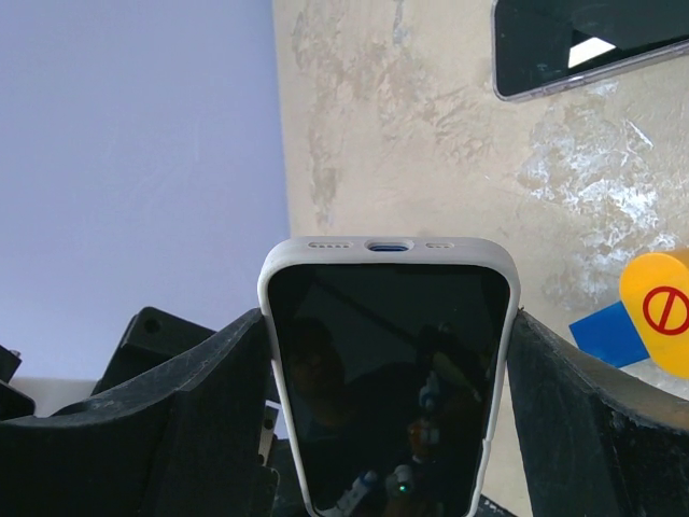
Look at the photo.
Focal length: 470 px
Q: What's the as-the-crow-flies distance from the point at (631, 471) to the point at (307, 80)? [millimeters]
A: They're about 648 millimeters apart.
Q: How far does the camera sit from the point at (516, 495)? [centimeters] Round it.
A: Roughly 35 centimeters from the viewpoint.
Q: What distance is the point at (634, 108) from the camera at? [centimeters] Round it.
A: The camera is 24 centimeters from the point at (634, 108).
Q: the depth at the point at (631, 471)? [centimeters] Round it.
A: The depth is 6 centimeters.
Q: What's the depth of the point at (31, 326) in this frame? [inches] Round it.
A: 27 inches.
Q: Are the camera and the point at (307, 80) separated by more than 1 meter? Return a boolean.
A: false
